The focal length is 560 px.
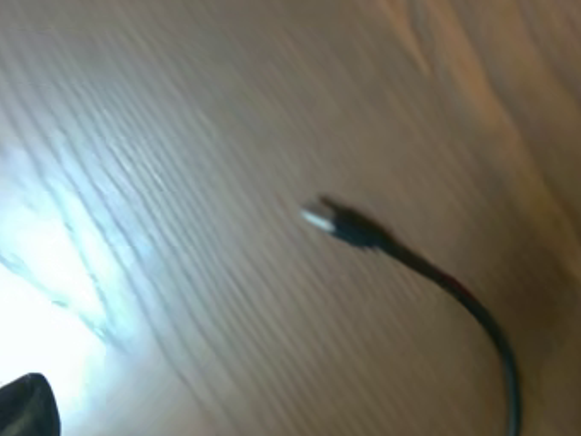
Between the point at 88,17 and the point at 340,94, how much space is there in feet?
0.390

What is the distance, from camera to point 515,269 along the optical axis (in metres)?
0.241

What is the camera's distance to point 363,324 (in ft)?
0.813

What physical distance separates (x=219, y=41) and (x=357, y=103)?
6.7cm

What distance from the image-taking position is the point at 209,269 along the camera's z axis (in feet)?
0.832

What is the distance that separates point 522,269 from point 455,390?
2.44 inches

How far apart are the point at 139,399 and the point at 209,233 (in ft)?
0.276

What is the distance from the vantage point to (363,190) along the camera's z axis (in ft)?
0.805

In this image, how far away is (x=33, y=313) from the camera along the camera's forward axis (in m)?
0.262

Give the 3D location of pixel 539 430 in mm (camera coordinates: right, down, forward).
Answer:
(112, 96, 242)

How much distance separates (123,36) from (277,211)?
104 mm

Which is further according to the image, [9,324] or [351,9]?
[9,324]

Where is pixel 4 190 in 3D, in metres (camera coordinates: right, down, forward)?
(-0.131, -0.013, 0.261)

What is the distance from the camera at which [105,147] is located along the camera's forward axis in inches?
10.06

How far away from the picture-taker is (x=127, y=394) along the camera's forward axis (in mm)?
260

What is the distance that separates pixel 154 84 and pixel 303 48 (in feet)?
0.225

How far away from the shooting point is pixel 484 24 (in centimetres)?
23.7

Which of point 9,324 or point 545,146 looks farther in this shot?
point 9,324

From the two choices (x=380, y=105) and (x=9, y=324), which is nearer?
(x=380, y=105)

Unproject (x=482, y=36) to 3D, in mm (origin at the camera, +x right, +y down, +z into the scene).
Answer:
(84, -79, 238)

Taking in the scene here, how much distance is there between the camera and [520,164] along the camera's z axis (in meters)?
0.238
